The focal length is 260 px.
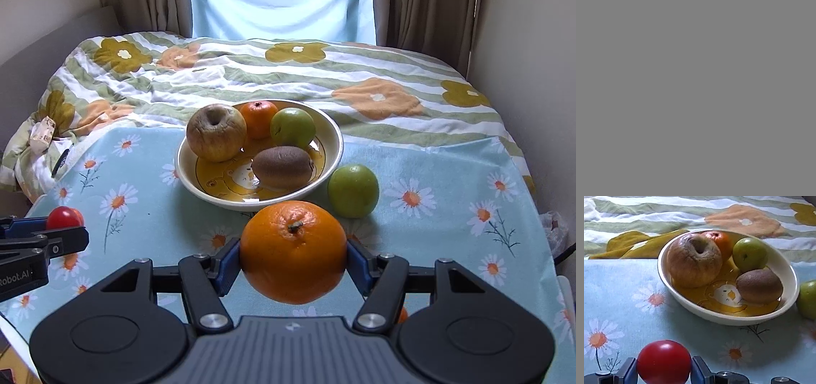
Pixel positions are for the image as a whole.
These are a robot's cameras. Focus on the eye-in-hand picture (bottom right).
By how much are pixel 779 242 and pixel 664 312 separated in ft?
2.088

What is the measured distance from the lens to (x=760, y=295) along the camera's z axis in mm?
331

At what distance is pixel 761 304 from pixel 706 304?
0.076 meters

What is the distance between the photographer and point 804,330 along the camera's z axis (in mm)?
331

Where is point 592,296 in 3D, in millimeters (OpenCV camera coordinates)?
(-148, 8, 334)

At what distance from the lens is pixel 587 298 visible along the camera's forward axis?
330 mm

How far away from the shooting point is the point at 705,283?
0.336 meters

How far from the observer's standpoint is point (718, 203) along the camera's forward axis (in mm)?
1020

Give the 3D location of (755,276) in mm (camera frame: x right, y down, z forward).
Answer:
(74, -18, 336)

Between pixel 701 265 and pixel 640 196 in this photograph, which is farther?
pixel 640 196

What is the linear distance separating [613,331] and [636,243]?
50.2cm

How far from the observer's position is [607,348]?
276 millimetres

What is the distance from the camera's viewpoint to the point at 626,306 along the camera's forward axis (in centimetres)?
32.7

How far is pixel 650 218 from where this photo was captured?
0.885 metres

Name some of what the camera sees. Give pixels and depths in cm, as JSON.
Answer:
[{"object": "red tomato", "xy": [664, 365], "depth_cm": 13.4}]

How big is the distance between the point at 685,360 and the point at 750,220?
0.873 m

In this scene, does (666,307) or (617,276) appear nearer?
(666,307)

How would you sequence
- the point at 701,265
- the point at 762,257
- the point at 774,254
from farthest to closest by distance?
the point at 774,254 > the point at 762,257 > the point at 701,265
